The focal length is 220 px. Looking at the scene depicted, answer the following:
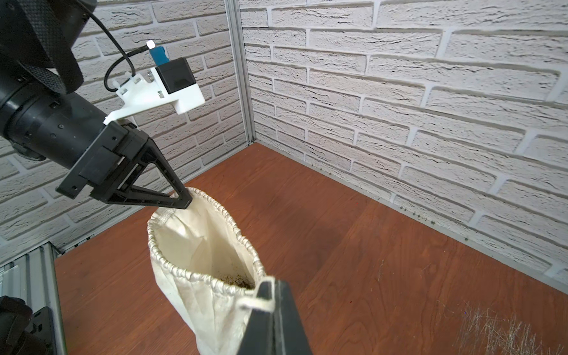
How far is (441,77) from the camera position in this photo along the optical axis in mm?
439

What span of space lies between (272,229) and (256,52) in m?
0.565

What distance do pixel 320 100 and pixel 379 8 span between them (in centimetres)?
24.9

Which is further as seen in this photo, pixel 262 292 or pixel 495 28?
pixel 495 28

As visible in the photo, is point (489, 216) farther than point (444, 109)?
Yes

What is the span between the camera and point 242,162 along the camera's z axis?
811 mm

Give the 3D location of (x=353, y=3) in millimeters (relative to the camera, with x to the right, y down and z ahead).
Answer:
(154, -363, 479)

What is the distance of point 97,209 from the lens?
628 millimetres

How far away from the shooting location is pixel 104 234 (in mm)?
583

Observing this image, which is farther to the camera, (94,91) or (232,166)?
(232,166)

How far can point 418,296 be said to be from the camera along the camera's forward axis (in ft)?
1.457

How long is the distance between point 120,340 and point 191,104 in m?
0.450

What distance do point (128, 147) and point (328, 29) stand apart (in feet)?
1.798

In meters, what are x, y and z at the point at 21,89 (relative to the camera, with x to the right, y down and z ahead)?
(-0.192, -0.060, 0.148)

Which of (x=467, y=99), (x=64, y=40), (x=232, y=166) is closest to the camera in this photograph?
(x=64, y=40)

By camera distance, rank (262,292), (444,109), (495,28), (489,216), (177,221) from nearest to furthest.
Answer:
(262,292), (177,221), (495,28), (444,109), (489,216)

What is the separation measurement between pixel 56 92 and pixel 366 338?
0.516 m

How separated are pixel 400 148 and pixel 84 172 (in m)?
0.607

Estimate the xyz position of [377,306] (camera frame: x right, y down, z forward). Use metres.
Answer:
(0.180, 0.232, 0.432)

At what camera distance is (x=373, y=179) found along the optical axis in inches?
26.00

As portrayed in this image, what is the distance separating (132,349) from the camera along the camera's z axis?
387 millimetres

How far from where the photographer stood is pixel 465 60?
404mm

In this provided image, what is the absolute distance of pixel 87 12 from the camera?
14.7cm
